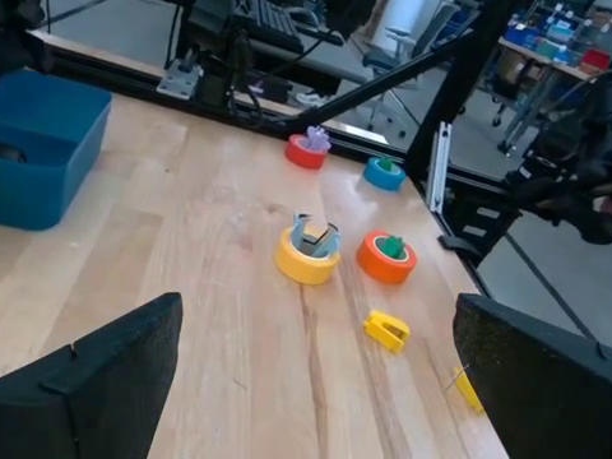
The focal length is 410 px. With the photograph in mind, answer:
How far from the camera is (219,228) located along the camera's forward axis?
1.389 feet

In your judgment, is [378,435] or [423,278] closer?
[378,435]

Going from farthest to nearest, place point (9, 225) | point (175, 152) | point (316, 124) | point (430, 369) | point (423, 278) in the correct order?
point (316, 124) > point (175, 152) > point (423, 278) > point (430, 369) > point (9, 225)

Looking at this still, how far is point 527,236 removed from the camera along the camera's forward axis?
2.896 meters

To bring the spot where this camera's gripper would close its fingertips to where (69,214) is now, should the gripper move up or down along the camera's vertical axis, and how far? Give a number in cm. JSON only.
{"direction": "up", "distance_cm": 3.4}

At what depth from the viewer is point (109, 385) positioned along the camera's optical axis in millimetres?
68

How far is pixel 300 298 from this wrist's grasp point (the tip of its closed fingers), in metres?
0.275

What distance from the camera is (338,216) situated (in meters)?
0.535

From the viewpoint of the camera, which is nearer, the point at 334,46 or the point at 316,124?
the point at 316,124

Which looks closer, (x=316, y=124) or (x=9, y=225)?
(x=9, y=225)

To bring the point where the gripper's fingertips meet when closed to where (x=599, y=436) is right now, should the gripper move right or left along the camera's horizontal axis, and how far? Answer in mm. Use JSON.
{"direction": "right", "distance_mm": 43}

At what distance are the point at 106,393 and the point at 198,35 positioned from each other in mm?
622

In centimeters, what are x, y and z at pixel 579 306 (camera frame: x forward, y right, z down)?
(232.6, 147.7, 41.9)

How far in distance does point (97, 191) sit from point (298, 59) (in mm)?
662

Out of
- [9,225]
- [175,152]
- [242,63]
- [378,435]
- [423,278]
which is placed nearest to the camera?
[378,435]

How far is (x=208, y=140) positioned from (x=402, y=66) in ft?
1.037

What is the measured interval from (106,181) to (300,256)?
21.9 centimetres

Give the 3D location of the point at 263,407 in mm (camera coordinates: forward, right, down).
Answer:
(277, -29, 121)

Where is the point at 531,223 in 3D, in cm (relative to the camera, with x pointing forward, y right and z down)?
(312.7, 163.7, -4.1)

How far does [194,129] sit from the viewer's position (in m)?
0.594

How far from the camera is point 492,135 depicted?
4.291 metres

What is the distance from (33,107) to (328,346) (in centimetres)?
40.0

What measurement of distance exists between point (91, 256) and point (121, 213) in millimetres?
69

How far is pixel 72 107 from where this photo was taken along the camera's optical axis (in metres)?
0.436

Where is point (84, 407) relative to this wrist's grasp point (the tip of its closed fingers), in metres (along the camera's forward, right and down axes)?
(-0.049, -0.036, 0.007)

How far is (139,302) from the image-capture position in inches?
12.19

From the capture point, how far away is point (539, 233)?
301.6cm
